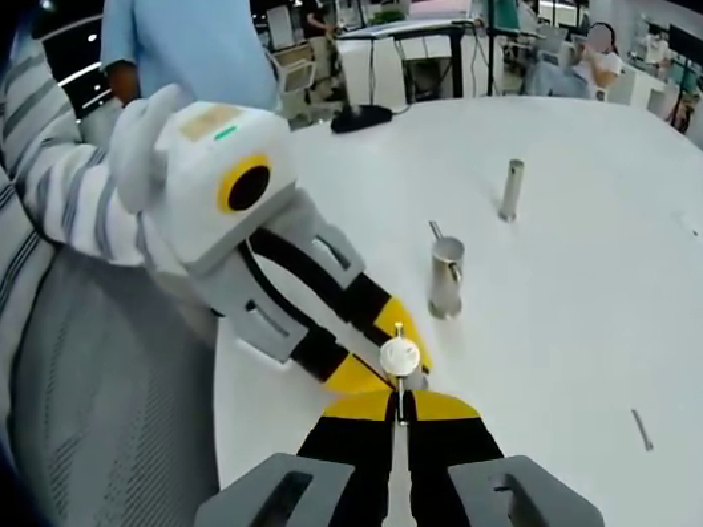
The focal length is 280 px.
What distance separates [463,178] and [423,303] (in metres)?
0.17

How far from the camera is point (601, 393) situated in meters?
0.12

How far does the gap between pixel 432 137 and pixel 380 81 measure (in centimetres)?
166.3

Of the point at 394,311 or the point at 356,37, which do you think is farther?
the point at 356,37

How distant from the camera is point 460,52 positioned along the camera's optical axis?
0.63 meters

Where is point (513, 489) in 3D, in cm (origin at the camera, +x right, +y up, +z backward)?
(3.2, -4.9, -3.8)

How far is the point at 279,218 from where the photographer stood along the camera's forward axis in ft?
0.48

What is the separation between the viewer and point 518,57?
190.8cm

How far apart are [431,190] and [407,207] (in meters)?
0.04

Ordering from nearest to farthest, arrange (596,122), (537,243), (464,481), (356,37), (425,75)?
(464,481)
(537,243)
(596,122)
(356,37)
(425,75)

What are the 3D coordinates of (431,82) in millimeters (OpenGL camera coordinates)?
(643, 1610, -2046)

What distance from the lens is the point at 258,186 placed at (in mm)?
100

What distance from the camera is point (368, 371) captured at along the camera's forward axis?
13.3 centimetres

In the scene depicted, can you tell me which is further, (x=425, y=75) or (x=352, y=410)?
(x=425, y=75)

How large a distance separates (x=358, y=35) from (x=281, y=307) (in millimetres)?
682

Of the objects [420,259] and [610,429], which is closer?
[610,429]

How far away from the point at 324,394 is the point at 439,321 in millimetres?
97

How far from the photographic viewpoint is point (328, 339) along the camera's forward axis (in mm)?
138

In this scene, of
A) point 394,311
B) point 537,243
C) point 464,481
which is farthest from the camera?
point 537,243

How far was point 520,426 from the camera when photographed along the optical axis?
0.13 metres

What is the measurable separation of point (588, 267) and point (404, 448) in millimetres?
214

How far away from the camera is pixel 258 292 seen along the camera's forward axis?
133 mm

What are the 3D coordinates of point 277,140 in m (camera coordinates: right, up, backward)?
(-0.029, 0.046, -0.096)
